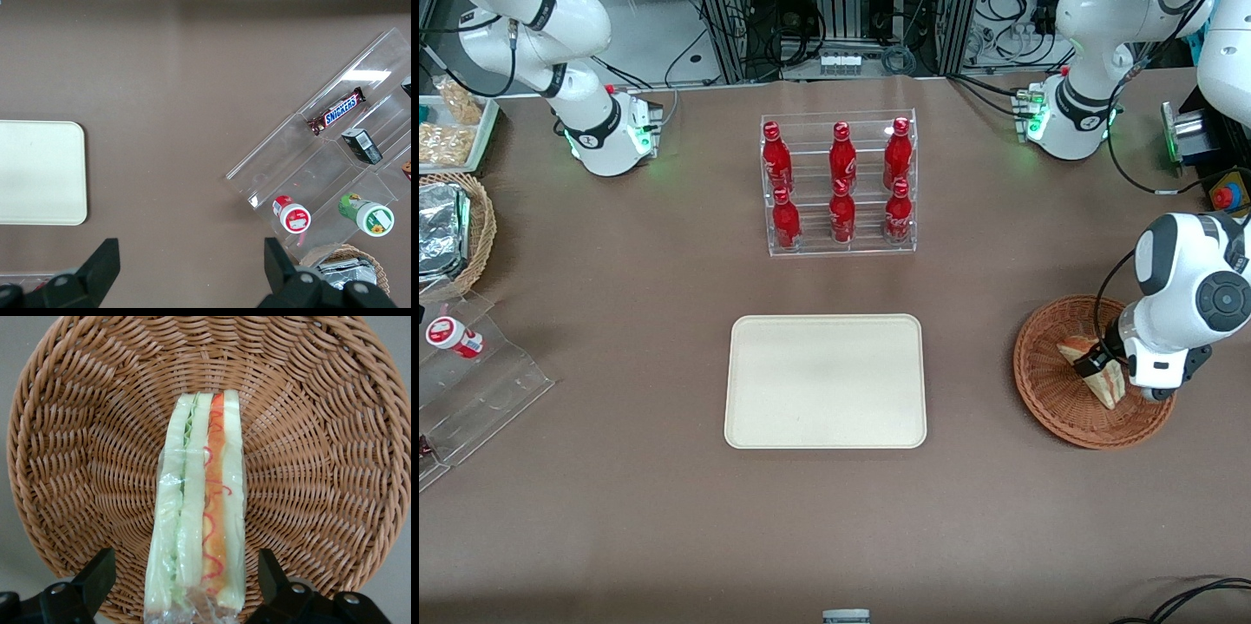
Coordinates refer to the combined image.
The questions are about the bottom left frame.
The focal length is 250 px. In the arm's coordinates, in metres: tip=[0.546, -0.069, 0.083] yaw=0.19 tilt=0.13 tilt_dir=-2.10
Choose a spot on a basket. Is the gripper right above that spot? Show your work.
Basket: pixel (308, 444)
Spot straight below the gripper: (189, 553)
Offset right in the image ≈ 0.093 m
Offset up in the image ≈ 0.061 m
Image right, in the arm's axes = (cos(yaw), sin(yaw)) = (cos(0.19), sin(0.19)) = (0.982, 0.189)
Image up, in the arm's axes = (-sin(yaw), cos(yaw)) = (-0.189, 0.982)
Move = offset right × image right + offset up × image up = 0.093 × (0.982, 0.189) + 0.061 × (-0.189, 0.982) = (0.080, 0.077) m
Target = tip + move = (0.546, -0.069) + (0.080, 0.077) = (0.626, 0.008) m
Length of the move = √(0.080² + 0.077²) = 0.111 m
Lined up (within 0.02 m)? 0.111 ≥ 0.02, so no
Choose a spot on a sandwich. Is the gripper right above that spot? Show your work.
Sandwich: pixel (199, 509)
Spot straight below the gripper: (189, 553)
Offset right in the image ≈ 0.010 m
Offset up in the image ≈ 0.041 m
Image right, in the arm's axes = (cos(yaw), sin(yaw)) = (cos(0.19), sin(0.19)) = (0.982, 0.189)
Image up, in the arm's axes = (-sin(yaw), cos(yaw)) = (-0.189, 0.982)
Move = offset right × image right + offset up × image up = 0.010 × (0.982, 0.189) + 0.041 × (-0.189, 0.982) = (0.002, 0.042) m
Target = tip + move = (0.546, -0.069) + (0.002, 0.042) = (0.548, -0.027) m
Length of the move = √(0.002² + 0.042²) = 0.042 m
Lined up (within 0.02 m)? 0.042 ≥ 0.02, so no
